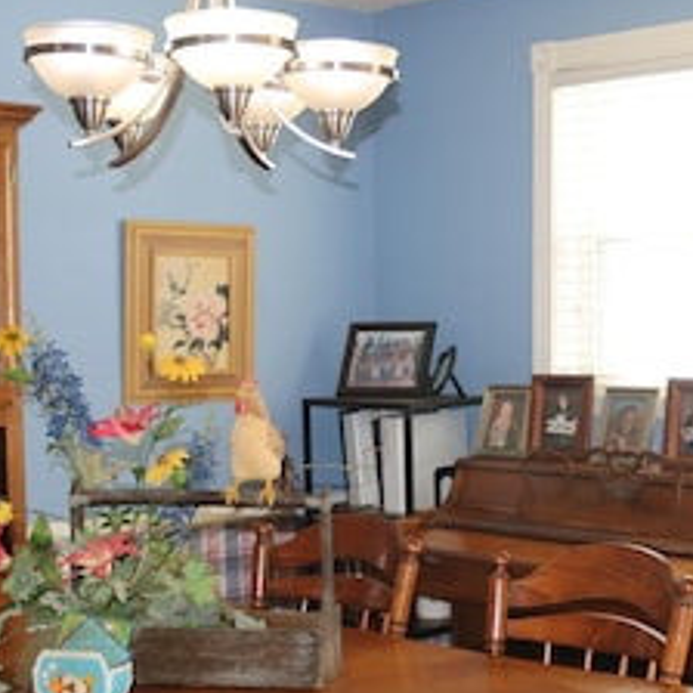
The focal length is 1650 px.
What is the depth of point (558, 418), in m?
4.62
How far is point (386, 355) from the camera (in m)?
5.17
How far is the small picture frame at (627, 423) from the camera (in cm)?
453.1
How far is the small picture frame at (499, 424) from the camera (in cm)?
478.9
